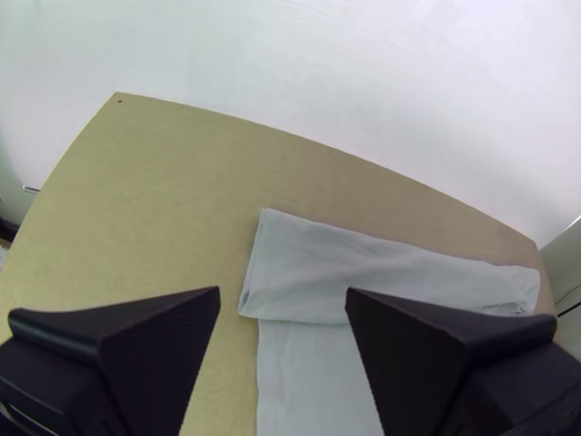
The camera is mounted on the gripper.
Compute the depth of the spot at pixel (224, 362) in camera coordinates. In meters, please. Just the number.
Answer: 0.230
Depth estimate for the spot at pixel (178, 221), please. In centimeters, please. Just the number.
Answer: 29.5
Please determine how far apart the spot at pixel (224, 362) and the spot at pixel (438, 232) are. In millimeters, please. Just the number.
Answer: 420
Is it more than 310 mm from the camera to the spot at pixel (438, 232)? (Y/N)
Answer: Y
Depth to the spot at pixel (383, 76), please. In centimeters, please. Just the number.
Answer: 38.2
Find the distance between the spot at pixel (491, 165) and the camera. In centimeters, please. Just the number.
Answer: 50.3
